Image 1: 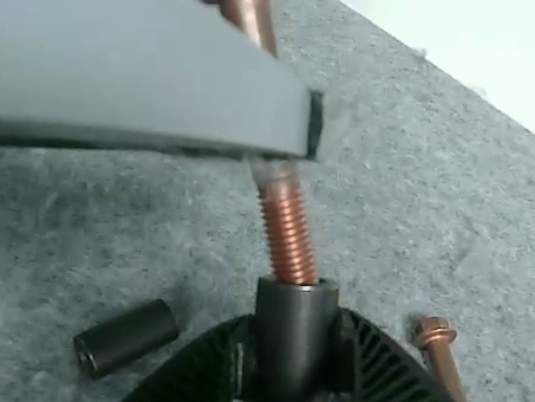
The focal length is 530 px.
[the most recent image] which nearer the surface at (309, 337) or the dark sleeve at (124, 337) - The surface at (309, 337).
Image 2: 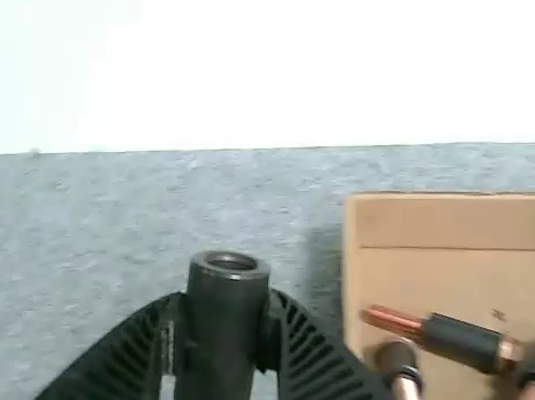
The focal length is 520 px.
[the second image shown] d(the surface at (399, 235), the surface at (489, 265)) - 5.4 cm.
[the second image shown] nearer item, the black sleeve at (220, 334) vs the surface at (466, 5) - The black sleeve at (220, 334).
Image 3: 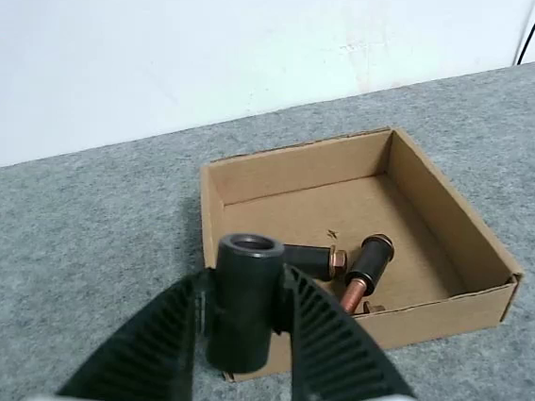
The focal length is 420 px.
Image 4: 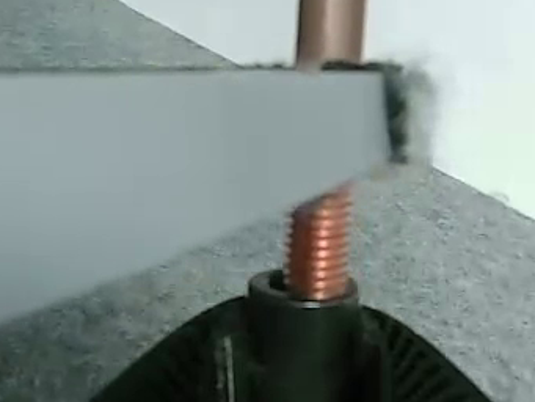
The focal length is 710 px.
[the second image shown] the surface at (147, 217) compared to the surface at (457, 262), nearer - The surface at (457, 262).
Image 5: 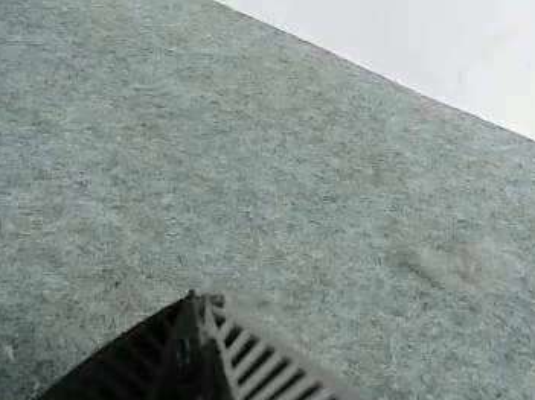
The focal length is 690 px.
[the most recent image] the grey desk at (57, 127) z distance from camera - 33.1 cm.
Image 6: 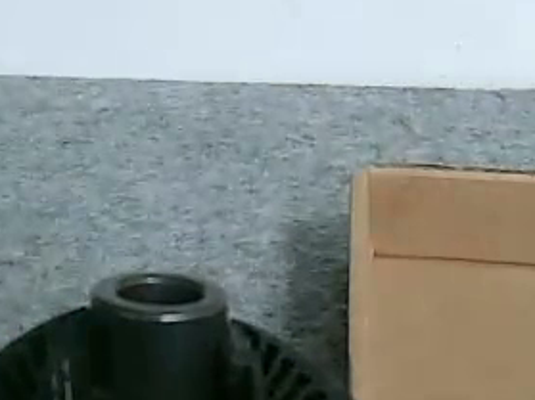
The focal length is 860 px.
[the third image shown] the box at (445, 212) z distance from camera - 26.6 cm.
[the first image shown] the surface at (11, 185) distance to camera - 25.1 cm.
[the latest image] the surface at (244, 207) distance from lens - 36.7 cm.
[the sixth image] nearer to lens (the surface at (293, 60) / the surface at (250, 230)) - The surface at (250, 230).
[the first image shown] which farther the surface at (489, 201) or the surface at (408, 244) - The surface at (489, 201).
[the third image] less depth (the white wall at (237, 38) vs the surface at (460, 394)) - The surface at (460, 394).
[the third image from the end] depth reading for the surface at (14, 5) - 65.0 cm.
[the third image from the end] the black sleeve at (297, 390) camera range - 11.5 cm.
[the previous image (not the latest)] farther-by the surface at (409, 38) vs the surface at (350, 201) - 10.4 cm.
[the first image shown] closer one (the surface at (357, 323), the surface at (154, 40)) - The surface at (154, 40).
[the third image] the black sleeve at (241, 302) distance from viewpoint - 11.5 cm.
